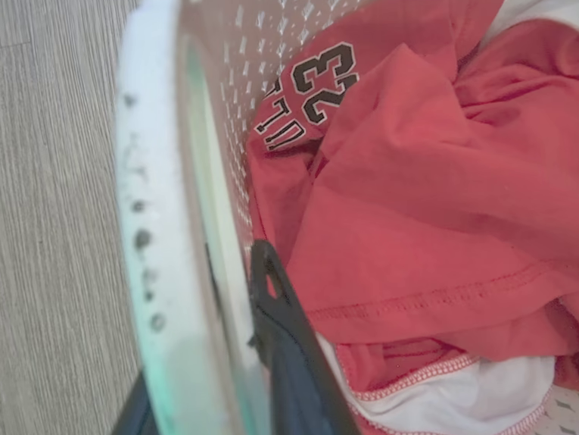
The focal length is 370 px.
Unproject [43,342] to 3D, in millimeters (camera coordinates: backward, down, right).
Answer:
(-223, 82, -160)

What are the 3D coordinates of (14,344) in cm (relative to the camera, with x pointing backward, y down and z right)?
(-22.1, 8.4, -17.9)

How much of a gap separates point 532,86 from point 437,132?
8.7 cm

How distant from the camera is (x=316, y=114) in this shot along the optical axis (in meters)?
0.172

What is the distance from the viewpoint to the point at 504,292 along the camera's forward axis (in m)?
0.149

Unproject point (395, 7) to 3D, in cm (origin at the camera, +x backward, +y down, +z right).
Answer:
(-16.4, -9.3, 4.7)

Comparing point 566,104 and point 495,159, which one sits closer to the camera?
point 495,159

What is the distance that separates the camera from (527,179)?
0.133 meters

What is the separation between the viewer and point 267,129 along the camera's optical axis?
17.3 centimetres

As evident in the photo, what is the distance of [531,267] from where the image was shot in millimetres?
149

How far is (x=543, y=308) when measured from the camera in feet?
0.543

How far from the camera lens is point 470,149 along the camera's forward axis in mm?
129

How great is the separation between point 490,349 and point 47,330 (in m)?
0.248

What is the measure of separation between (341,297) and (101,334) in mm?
170

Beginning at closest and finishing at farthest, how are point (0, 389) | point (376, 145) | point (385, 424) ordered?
point (376, 145), point (385, 424), point (0, 389)

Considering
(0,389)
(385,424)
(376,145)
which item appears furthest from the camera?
(0,389)

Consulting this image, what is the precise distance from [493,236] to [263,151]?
10.1cm

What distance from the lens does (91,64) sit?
0.771 ft

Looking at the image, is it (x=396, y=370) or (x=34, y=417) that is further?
(x=34, y=417)

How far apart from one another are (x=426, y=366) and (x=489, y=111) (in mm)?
114

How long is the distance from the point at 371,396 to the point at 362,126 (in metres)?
0.107

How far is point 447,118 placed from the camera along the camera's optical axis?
0.447 ft

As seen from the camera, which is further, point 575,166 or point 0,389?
point 0,389
